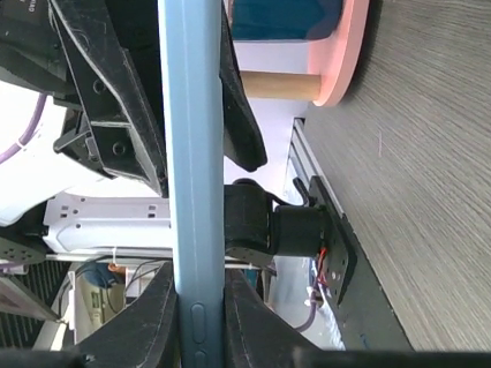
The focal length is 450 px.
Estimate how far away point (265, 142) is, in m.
0.831
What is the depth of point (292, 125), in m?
0.812
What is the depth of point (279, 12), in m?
0.438
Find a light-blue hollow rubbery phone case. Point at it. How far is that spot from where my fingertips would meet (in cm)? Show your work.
Where the fingertips would meet: pixel (203, 275), depth ≈ 14.9 cm
Light-blue hollow rubbery phone case: pixel (190, 2), depth ≈ 9.3 cm
Ahead = object depth − fingertip depth = 9.3 − 14.9 = -5.6 cm
Right of the fingertips ≈ -0.2 cm
Down from the fingertips ≈ -6.3 cm
Distance = √(ahead² + right² + down²) = √((-5.6)² + (-0.2)² + (-6.3)²) = 8.4 cm
